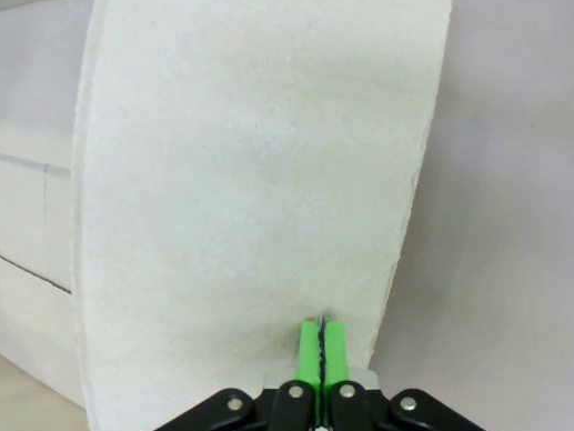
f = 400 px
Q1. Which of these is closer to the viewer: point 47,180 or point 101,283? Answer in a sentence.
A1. Looking at point 47,180 and point 101,283, what sits nearer the lens is point 101,283.

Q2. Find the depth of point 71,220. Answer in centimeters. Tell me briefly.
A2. Point 71,220 is at a depth of 13.2 cm.

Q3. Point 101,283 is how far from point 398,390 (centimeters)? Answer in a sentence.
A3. A straight line from point 398,390 to point 101,283 would be 18.2 cm long.

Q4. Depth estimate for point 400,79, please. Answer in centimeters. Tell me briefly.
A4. The photo places point 400,79 at a depth of 12.0 cm.

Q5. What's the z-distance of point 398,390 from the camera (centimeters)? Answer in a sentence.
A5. Relative to the camera, point 398,390 sits at a depth of 22.2 cm.

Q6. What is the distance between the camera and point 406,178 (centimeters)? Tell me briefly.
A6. The depth of point 406,178 is 12.9 cm.

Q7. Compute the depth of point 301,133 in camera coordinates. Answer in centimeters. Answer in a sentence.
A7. The distance from the camera to point 301,133 comes out to 12.3 cm.

